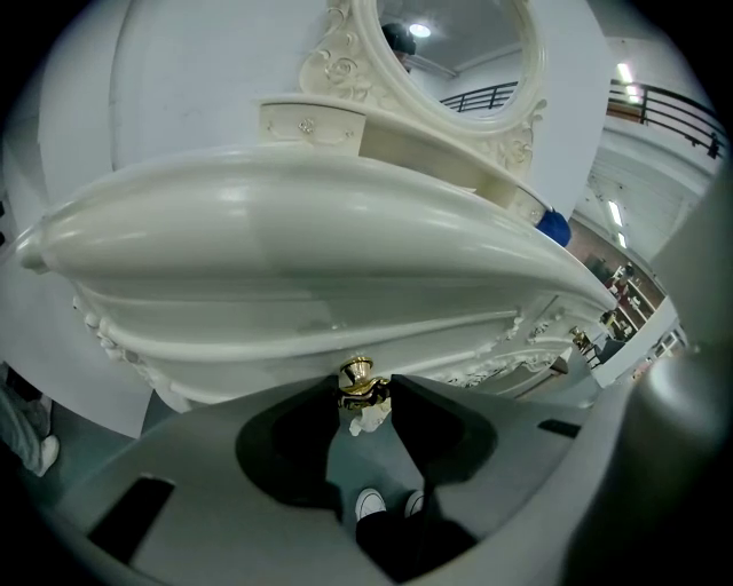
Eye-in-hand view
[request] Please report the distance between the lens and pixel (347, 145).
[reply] Around 0.231 m
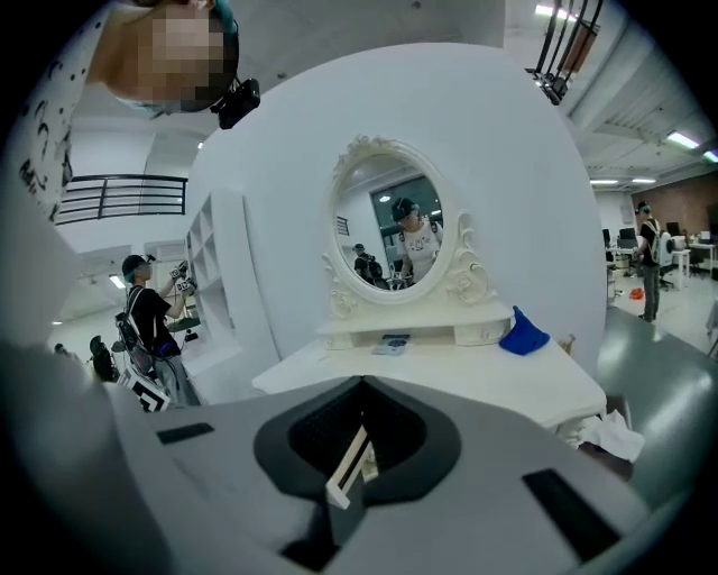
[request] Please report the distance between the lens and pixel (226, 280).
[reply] Around 0.913 m
